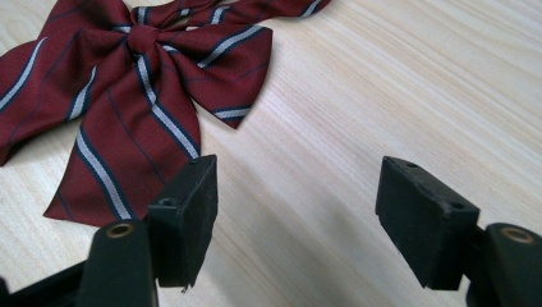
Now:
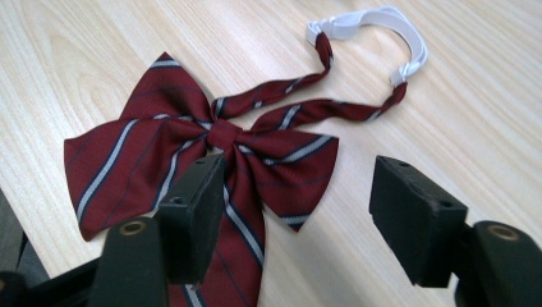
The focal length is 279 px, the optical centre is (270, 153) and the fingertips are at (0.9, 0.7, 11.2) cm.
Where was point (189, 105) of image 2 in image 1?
[106, 11]
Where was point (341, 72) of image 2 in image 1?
out of view
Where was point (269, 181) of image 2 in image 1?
[197, 76]
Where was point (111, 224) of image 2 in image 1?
[23, 139]
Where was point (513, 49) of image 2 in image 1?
out of view
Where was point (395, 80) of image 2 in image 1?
out of view
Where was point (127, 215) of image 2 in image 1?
[37, 124]
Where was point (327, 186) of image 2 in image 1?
[265, 79]
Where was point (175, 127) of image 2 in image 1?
[92, 34]
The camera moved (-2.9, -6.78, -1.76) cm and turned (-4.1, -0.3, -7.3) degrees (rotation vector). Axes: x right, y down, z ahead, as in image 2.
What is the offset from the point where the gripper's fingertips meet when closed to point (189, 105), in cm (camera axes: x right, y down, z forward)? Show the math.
Match in image 1: (106, 11)
Lens distortion: small
Corrected for the turn = (106, 11) rotated by (4.1, 0.3, 7.3) degrees = (122, -35)
Disparity in y = -35 - 105 = -140 px
Pixels from centre = -35 - 153 = -188 px
Depth = (focal length * move down - pixels from centre * move ahead) / disparity = (279 * (-6.78) - (-188) * (-1.76)) / (-140) = (-1891.62 - 330.88) / (-140) = -2222.5 / (-140) = 15.9 cm
Right of the camera = (x - centre x) * depth / focal length = (189 - 270) * 15.9 / 279 = -4.6 cm
Down from the camera = (y - centre y) * depth / focal length = (105 - 153) * 15.9 / 279 = -2.7 cm
Offset = (right, down, depth) - fingertips = (-4.6, -2.7, 15.9) - (0.9, 0.7, 11.2) = (-5.5, -3.4, 4.7) cm
Between the fingers? no
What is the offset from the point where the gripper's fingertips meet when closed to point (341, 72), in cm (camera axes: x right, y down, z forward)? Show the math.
Match in image 1: out of view, so can't triangulate
Depth ≈ 18.5 cm
Right of the camera = (x - centre x) * depth / focal length = (341 - 270) * 18.5 / 279 = 4.7 cm
Down from the camera = (y - centre y) * depth / focal length = (72 - 153) * 18.5 / 279 = -5.4 cm
Offset = (right, down, depth) - fingertips = (4.7, -5.4, 18.5) - (0.9, 0.7, 11.2) = (3.8, -6.1, 7.3) cm
Between the fingers? no
